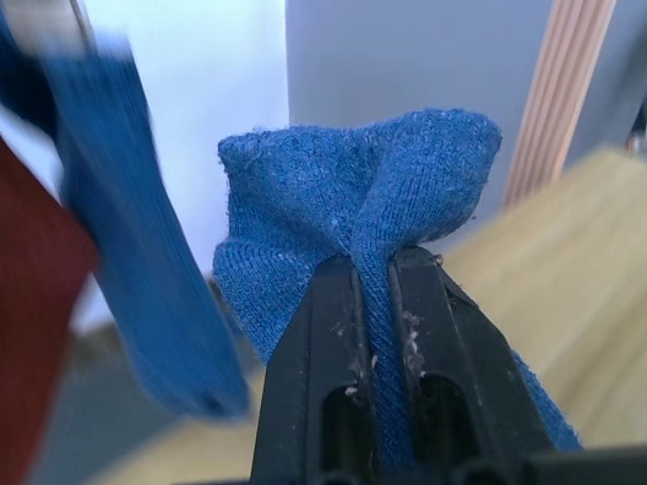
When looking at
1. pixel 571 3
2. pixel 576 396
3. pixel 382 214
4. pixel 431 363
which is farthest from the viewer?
pixel 571 3

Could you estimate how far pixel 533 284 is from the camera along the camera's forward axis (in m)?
0.32

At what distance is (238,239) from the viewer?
0.12m

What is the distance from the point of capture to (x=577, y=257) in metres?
0.34

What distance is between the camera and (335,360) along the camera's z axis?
0.07m

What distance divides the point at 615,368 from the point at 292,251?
23.9 centimetres

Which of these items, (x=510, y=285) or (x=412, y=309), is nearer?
(x=412, y=309)

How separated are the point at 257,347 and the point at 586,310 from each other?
0.26m

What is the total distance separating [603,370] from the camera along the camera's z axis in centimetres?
26.5

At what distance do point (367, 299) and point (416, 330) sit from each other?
0.065 feet

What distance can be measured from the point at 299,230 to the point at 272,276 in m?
0.01

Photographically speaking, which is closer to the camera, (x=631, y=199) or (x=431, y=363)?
(x=431, y=363)

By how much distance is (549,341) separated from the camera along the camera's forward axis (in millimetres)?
281

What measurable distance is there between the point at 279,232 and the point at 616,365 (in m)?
0.24

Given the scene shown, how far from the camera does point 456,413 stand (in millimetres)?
61

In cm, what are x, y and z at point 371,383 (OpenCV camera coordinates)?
(0.7, 1.9, 6.6)

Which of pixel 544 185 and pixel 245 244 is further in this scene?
pixel 544 185

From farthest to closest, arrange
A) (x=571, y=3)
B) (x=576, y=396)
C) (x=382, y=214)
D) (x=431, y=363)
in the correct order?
(x=571, y=3)
(x=576, y=396)
(x=382, y=214)
(x=431, y=363)

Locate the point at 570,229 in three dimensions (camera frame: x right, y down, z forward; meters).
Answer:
(0.196, -0.010, 0.372)

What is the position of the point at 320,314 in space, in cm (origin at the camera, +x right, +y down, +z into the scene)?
(0.0, 1.1, 7.7)

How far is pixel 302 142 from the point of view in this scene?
11.5 centimetres

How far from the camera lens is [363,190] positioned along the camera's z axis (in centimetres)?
10.8
